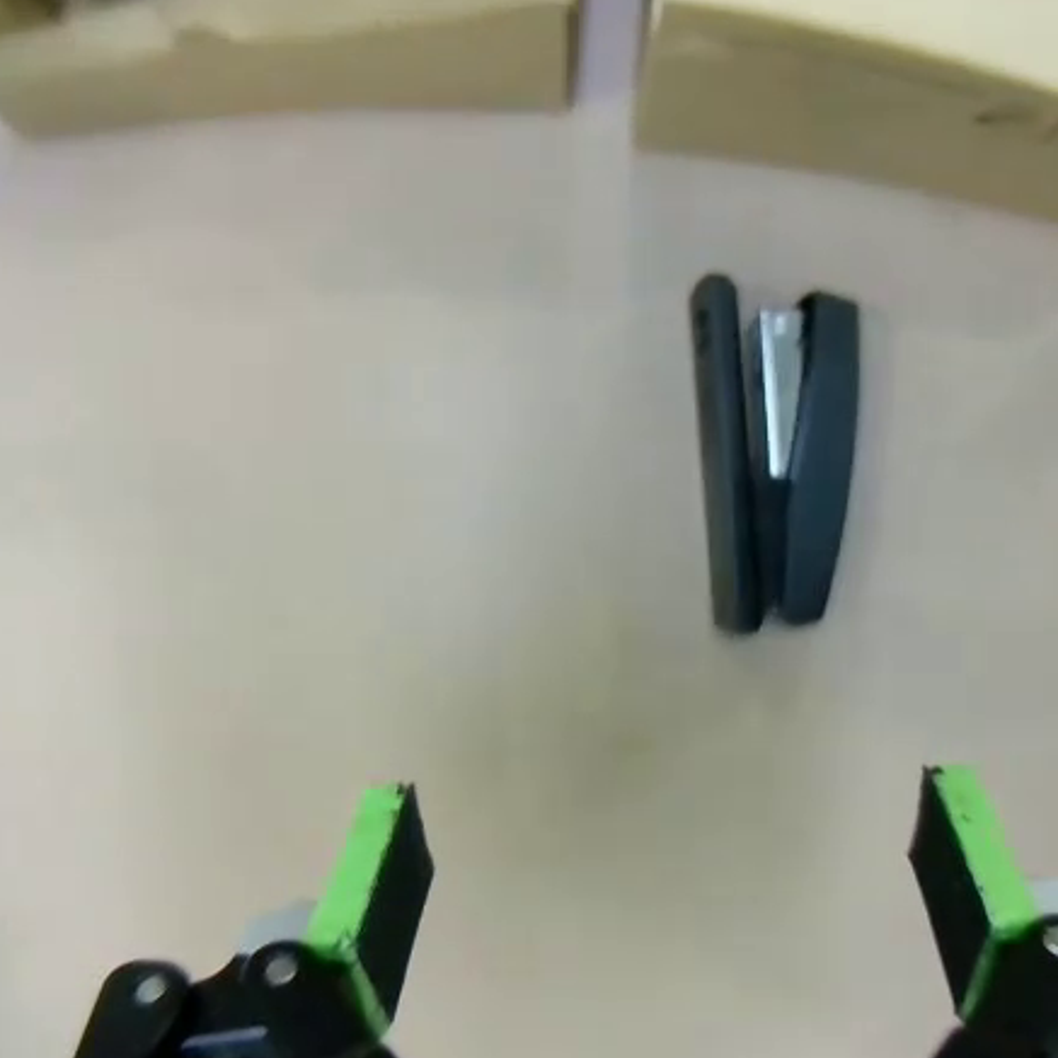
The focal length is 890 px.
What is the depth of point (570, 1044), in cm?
31.9
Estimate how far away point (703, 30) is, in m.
0.222
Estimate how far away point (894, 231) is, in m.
0.311
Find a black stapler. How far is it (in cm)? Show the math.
Position in the image: (780, 398)
Edges: (774, 311), (774, 611)
Span in the image = 611 - 311 = 300 px
Physical span: about 10.2 cm
Distance from the camera = focal length * physical span / span in the image = 890 * 10.2 / 300 = 30.3 cm
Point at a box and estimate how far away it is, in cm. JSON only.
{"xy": [61, 54], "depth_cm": 22.4}
